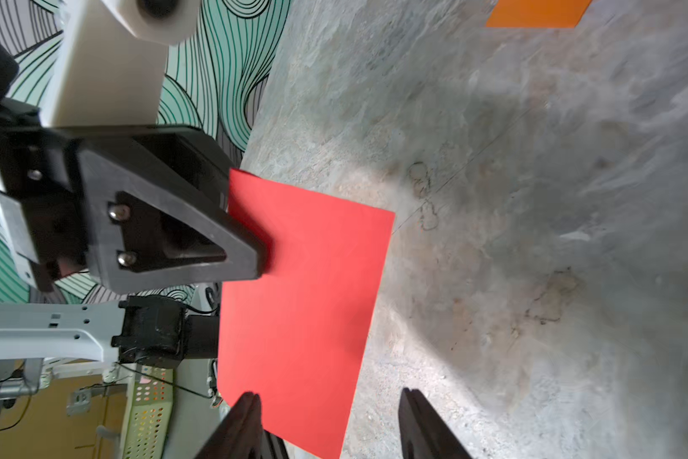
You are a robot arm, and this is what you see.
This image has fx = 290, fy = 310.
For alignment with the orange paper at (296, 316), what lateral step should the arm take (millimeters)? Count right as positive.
-14
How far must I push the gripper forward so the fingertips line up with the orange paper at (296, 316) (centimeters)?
4.2
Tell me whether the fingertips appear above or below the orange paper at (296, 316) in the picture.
below
